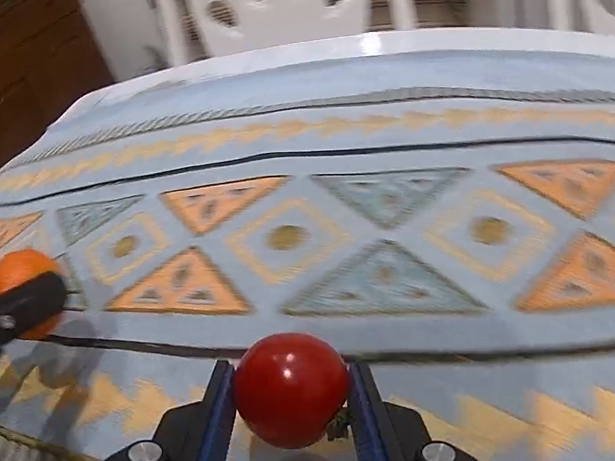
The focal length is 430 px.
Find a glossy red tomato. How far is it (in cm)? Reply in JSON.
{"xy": [290, 380], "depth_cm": 10.8}
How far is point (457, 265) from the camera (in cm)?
18.0
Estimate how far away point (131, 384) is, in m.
0.18
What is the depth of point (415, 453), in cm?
7.8
